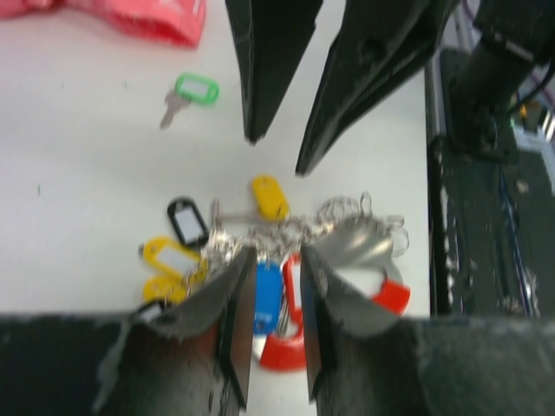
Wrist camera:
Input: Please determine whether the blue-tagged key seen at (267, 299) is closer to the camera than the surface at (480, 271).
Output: yep
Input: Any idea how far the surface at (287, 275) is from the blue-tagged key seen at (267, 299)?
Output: Roughly 2.2 centimetres.
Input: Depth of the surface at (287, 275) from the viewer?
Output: Approximately 23.1 centimetres.
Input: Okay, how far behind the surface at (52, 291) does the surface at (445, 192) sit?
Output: 9.4 centimetres behind.
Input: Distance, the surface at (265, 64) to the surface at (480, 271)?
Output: Approximately 23.5 centimetres.
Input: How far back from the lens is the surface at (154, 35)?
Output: Somewhere near 37.4 centimetres.
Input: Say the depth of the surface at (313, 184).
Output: Looks like 29.3 centimetres.
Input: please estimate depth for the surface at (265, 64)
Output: I'd estimate 13.4 centimetres.
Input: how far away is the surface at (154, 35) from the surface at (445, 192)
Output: About 34.9 centimetres.
